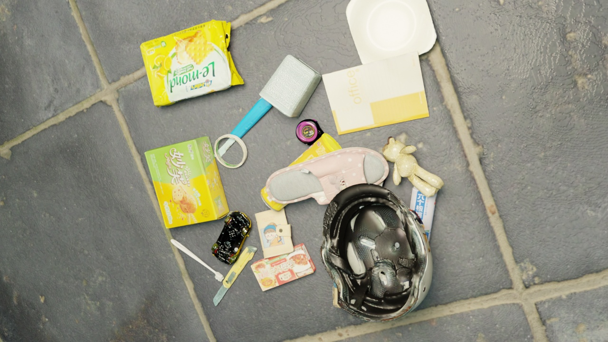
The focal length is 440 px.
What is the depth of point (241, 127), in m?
1.06
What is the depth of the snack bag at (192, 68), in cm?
105.0
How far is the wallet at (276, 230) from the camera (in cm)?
107.8
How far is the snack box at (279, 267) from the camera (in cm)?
109.7
